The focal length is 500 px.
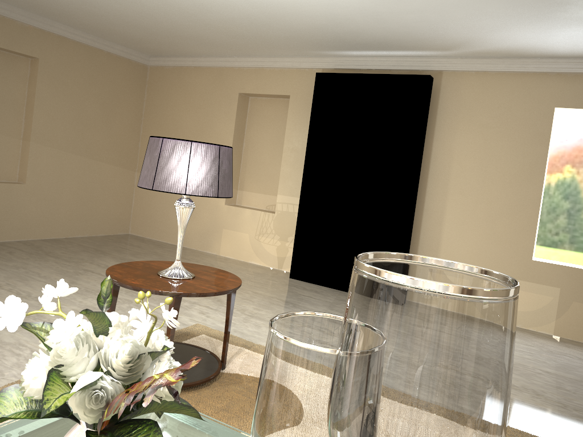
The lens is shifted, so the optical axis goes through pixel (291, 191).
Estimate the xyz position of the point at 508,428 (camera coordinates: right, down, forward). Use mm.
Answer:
(1047, 1141, 2429)

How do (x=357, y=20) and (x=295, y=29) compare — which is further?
(x=295, y=29)

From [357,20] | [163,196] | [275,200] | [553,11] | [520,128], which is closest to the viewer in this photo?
[553,11]

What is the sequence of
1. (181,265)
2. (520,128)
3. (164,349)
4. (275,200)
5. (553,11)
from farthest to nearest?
(275,200), (520,128), (553,11), (181,265), (164,349)

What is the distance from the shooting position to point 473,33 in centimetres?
396

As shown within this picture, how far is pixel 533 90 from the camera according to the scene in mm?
4435

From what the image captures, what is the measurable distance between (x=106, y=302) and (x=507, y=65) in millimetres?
4321

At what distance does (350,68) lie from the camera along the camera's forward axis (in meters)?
5.23

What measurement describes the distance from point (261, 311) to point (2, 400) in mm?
2837

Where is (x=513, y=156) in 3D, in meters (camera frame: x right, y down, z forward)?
(1.98, -0.32, 4.50)

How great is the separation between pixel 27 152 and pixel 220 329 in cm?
336

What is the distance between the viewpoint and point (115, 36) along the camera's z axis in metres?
5.69

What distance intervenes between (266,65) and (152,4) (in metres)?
1.68

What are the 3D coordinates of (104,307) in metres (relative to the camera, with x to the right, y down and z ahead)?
(-0.43, 0.26, 1.15)

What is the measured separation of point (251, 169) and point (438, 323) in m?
5.54

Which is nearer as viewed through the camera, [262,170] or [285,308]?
[285,308]

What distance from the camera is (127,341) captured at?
1094mm

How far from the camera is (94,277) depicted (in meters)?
4.26

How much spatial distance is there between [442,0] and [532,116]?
166 centimetres

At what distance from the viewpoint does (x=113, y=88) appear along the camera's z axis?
619 centimetres

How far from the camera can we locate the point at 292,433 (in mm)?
871

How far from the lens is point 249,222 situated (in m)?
5.82

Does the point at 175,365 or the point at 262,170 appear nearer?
the point at 175,365
